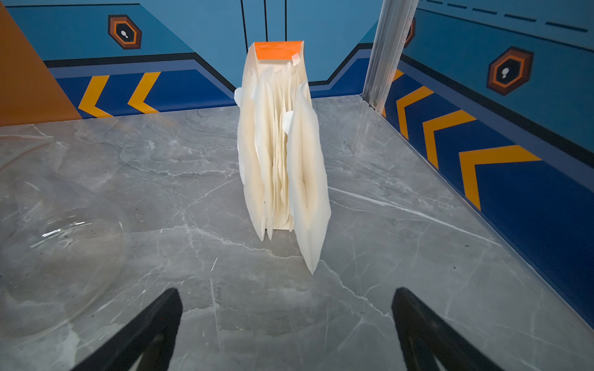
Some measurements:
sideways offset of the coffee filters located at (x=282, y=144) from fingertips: Left 4 mm.
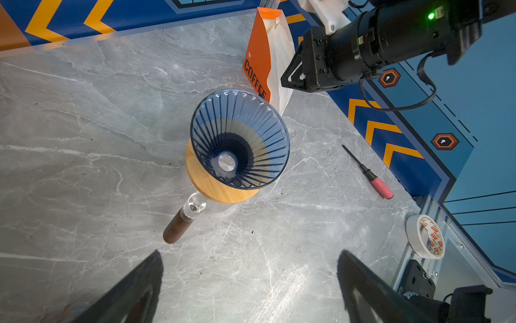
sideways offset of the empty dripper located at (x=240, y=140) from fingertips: Left 11 mm.
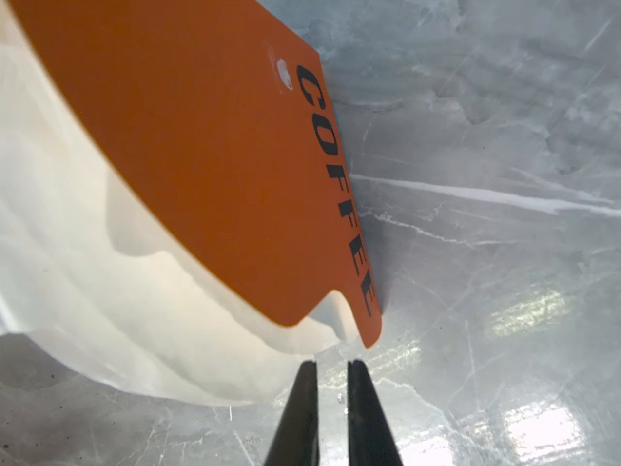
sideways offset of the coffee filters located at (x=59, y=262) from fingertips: Left 54 mm.
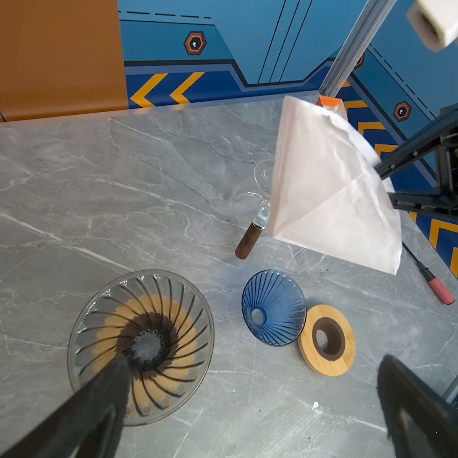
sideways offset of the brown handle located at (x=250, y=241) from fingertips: Left 5 mm.
